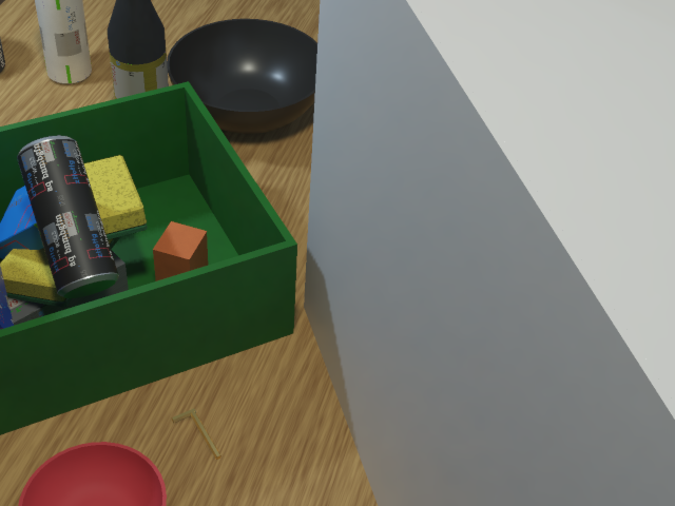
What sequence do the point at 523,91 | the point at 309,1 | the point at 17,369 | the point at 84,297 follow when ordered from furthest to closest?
the point at 309,1 > the point at 84,297 > the point at 17,369 > the point at 523,91

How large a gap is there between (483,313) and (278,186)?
1.970 feet

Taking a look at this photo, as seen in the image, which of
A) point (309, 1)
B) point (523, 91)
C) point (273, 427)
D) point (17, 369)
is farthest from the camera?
point (309, 1)

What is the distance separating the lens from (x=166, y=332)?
2.934 ft

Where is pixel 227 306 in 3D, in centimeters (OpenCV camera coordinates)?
(-9.7, 4.7, 90.9)

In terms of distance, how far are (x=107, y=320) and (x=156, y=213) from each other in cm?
25.5

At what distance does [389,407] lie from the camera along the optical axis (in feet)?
2.53

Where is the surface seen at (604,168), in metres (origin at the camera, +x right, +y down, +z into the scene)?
(0.128, -0.041, 0.494)

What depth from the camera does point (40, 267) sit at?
3.022 feet

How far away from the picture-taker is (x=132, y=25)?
1055 millimetres

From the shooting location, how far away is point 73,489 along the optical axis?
841mm

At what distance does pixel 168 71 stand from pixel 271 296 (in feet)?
1.17

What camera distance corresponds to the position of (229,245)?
1.06 meters

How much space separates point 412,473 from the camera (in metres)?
0.74

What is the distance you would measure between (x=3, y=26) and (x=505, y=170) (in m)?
1.00

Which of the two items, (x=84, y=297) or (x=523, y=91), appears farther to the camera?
(x=84, y=297)

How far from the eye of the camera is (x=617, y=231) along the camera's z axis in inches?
18.23

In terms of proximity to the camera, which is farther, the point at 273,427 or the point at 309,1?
the point at 309,1

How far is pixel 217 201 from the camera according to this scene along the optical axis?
3.479 feet

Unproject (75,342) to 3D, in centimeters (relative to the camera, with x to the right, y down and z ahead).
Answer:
(-21.6, 7.4, 84.9)

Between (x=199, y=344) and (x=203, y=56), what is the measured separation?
0.44 meters

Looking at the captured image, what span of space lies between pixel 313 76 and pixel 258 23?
9.9 centimetres

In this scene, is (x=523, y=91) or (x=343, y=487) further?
(x=343, y=487)
